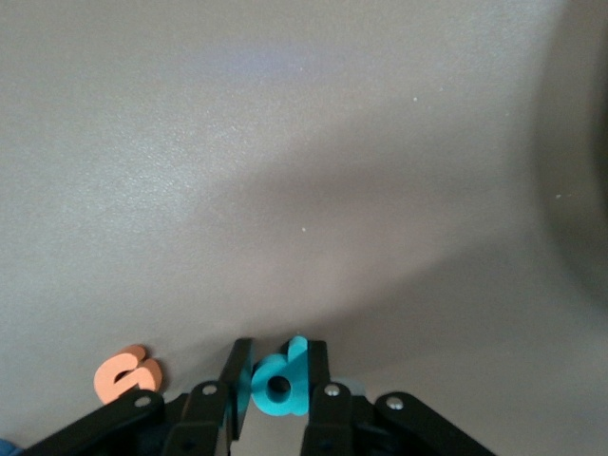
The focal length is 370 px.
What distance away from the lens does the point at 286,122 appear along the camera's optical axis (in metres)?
0.14

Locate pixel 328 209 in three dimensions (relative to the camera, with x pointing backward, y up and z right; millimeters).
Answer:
(-147, 8, 9)

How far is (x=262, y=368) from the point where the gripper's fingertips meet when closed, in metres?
0.02

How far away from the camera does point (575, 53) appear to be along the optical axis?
0.14 m

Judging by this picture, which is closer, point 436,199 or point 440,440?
point 440,440

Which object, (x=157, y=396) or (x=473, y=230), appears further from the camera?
(x=473, y=230)

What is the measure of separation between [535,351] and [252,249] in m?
0.13

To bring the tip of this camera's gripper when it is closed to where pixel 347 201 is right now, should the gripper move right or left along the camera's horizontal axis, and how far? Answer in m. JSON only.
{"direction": "right", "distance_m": 0.027}

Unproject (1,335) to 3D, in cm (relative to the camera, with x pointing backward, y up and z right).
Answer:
(-15.7, -4.6, -13.1)

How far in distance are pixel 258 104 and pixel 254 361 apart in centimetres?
10.5

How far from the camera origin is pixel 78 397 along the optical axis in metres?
0.16

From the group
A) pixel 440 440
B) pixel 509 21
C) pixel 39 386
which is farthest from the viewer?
pixel 39 386

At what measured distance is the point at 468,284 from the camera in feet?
0.49

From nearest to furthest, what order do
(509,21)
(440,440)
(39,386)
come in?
(440,440) < (509,21) < (39,386)

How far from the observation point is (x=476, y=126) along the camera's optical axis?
142 millimetres

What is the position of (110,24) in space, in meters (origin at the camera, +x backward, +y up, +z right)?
(-0.139, 0.078, -0.075)

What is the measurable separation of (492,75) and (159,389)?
187mm

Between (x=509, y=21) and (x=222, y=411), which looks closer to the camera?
(x=222, y=411)

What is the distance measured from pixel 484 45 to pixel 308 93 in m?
0.07

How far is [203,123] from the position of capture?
5.65 inches

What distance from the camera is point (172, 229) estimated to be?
0.490 feet

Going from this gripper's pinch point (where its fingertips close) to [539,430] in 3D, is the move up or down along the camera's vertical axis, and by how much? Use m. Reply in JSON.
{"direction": "down", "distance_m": 0.029}

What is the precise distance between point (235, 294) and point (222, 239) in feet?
0.08

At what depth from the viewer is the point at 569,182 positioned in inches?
5.63

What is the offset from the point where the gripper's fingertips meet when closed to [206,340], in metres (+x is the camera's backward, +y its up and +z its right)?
(0.008, 0.012, -0.032)

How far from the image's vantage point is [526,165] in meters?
0.14

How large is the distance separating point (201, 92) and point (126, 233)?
0.06m
